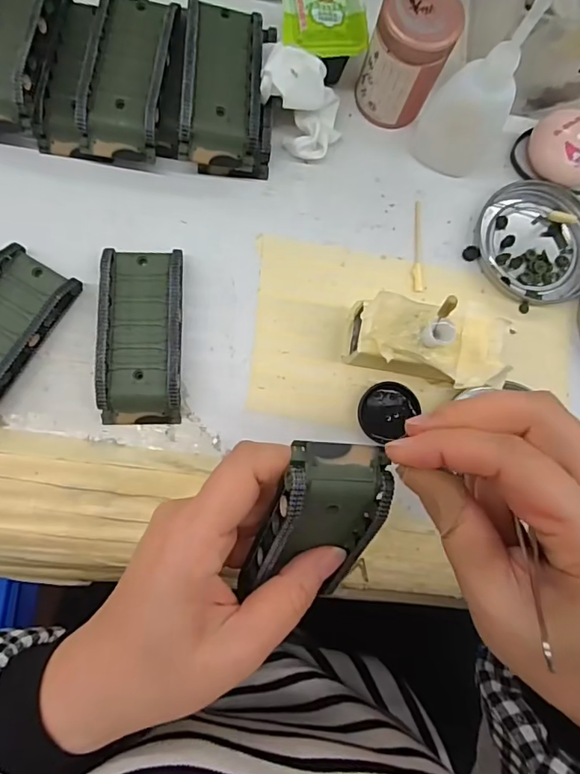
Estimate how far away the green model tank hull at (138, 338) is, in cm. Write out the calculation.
Endpoints: (139, 252), (137, 424)
Real size: about 9.6 cm
Apparent size = sqrt((139 - 137)^2 + (424 - 252)^2) = 172 px
Focal length: about 490 px
Distance = focal length * real size / apparent size = 490 * 9.6 / 172 = 27.3 cm
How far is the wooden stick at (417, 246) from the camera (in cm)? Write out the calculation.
Endpoints: (416, 201), (419, 292)
Real size: about 5.7 cm
Apparent size = sqrt((419 - 416)^2 + (292 - 201)^2) = 91 px
Distance = focal length * real size / apparent size = 490 * 5.7 / 91 = 30.7 cm
